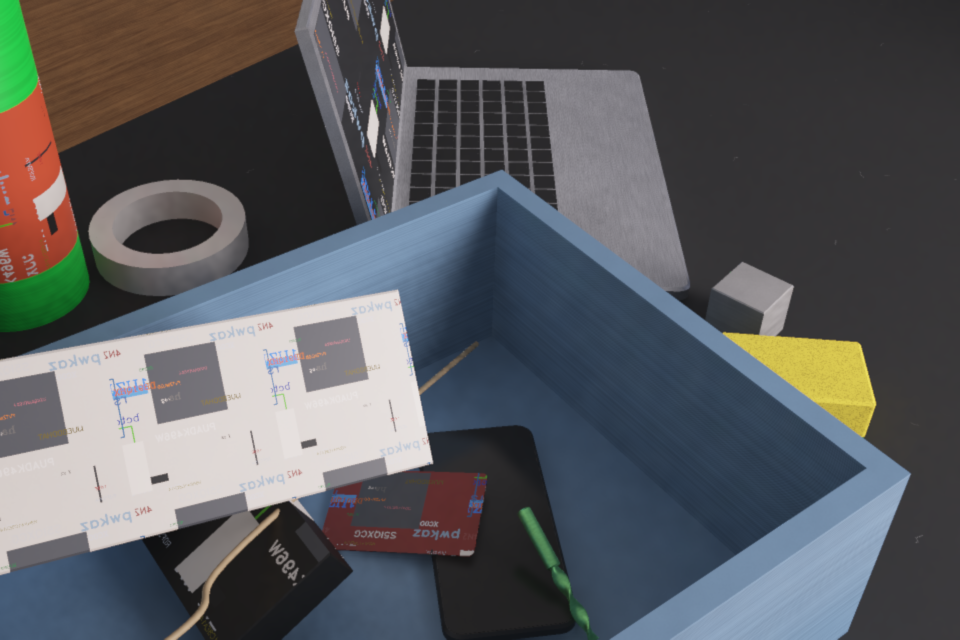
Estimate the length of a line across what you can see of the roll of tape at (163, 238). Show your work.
True span ≈ 10.6 cm
Opposite edges: (94, 256), (245, 218)
Apparent span = sqrt((245 - 94)^2 + (256 - 218)^2) = 156 px
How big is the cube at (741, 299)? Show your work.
True span ≈ 5.2 cm
Opposite edges: (711, 292), (786, 311)
Apparent span = sqrt((786 - 711)^2 + (311 - 292)^2) = 77 px
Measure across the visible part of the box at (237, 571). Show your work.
True span ≈ 7.5 cm
Opposite edges: (184, 605), (314, 523)
Apparent span = sqrt((314 - 184)^2 + (605 - 523)^2) = 154 px
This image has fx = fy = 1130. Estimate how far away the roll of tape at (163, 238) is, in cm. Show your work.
Distance from the camera = focal length * true span / apparent span = 1130 * 10.6 / 156 = 76.8 cm
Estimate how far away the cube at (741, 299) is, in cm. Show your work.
Distance from the camera = focal length * true span / apparent span = 1130 * 5.2 / 77 = 76.3 cm
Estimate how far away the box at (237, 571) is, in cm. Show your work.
Distance from the camera = focal length * true span / apparent span = 1130 * 7.5 / 154 = 55.0 cm
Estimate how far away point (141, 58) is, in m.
2.54
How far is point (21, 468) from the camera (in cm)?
35.3
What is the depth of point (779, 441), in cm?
54.5
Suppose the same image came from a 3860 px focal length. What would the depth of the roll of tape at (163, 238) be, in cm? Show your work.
Distance from the camera = focal length * true span / apparent span = 3860 * 10.6 / 156 = 262.3 cm
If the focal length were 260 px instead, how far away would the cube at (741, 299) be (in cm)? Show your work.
Distance from the camera = focal length * true span / apparent span = 260 * 5.2 / 77 = 17.6 cm
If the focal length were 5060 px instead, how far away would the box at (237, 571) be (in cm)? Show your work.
Distance from the camera = focal length * true span / apparent span = 5060 * 7.5 / 154 = 246.4 cm
